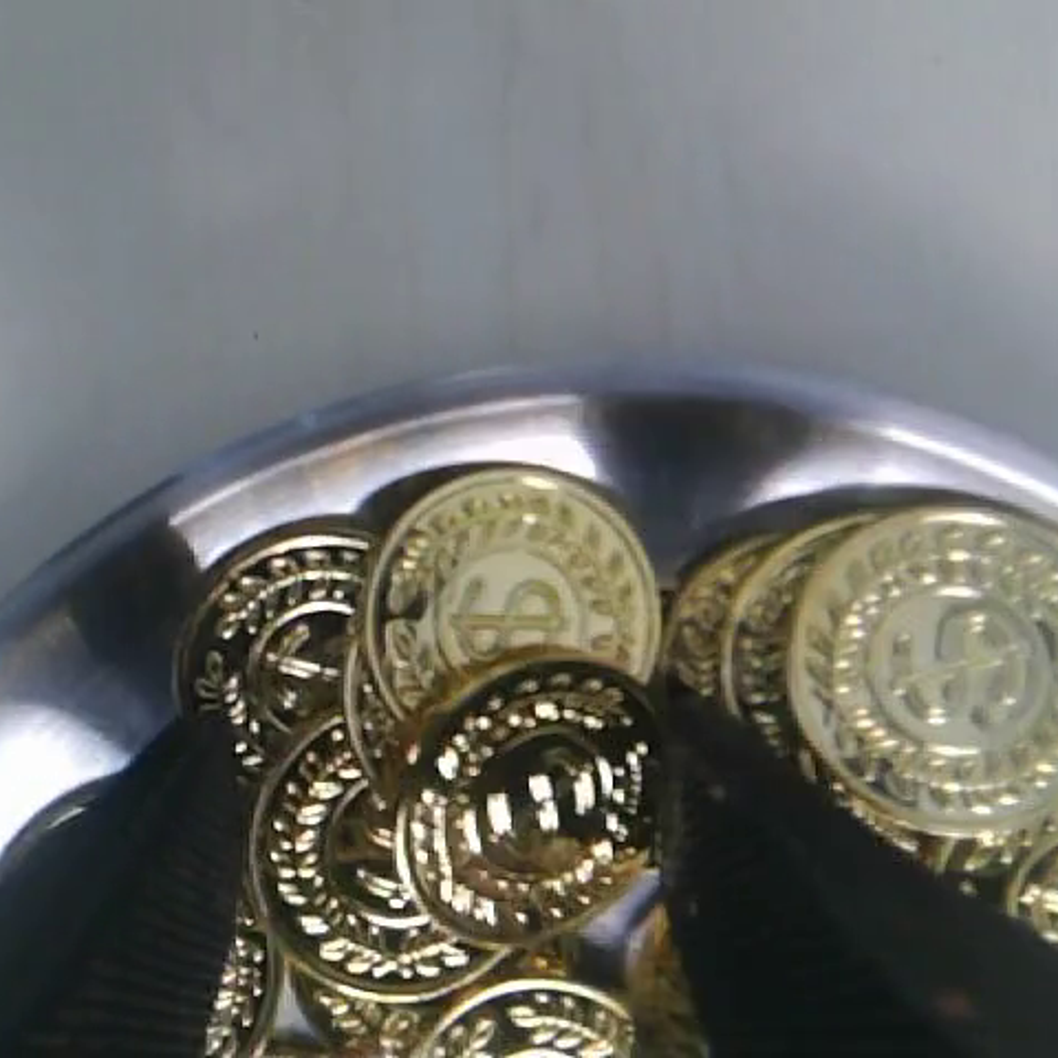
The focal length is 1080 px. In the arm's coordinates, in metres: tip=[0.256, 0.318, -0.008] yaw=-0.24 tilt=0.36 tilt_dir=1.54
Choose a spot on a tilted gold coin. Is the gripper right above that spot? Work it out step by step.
Tilted gold coin: pixel (527, 801)
Spot straight below the gripper: (444, 791)
Offset right in the picture ≈ 0.009 m
Offset up in the picture ≈ 0.000 m
Picture right, in the arm's axes = (cos(yaw), sin(yaw)) = (cos(-0.24), sin(-0.24)) = (0.971, -0.238)
Picture up, in the arm's axes = (-sin(yaw), cos(yaw)) = (0.238, 0.971)
Move = offset right × picture right + offset up × picture up = 0.009 × (0.971, -0.238) + 0.000 × (0.238, 0.971) = (0.009, -0.002) m
Goal = tip + move = (0.256, 0.318) + (0.009, -0.002) = (0.265, 0.316) m
Length of the move = √(0.009² + (-0.002)²) = 0.009 m
Lined up (within 0.02 m)? 0.009 < 0.02, so yes
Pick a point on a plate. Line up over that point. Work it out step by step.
Plate: pixel (18, 706)
Spot straight below the gripper: (444, 791)
Offset right in the picture ≈ -0.050 m
Offset up in the picture ≈ 0.006 m
Picture right, in the arm's axes = (cos(yaw), sin(yaw)) = (cos(-0.24), sin(-0.24)) = (0.971, -0.238)
Picture up, in the arm's axes = (-sin(yaw), cos(yaw)) = (0.238, 0.971)
Move = offset right × picture right + offset up × picture up = -0.050 × (0.971, -0.238) + 0.006 × (0.238, 0.971) = (-0.047, 0.018) m
Goal = tip + move = (0.256, 0.318) + (-0.047, 0.018) = (0.209, 0.336) m
Length of the move = √((-0.047)² + 0.018²) = 0.050 m
Already lined up (within 0.02 m)? 0.050 ≥ 0.02, so no
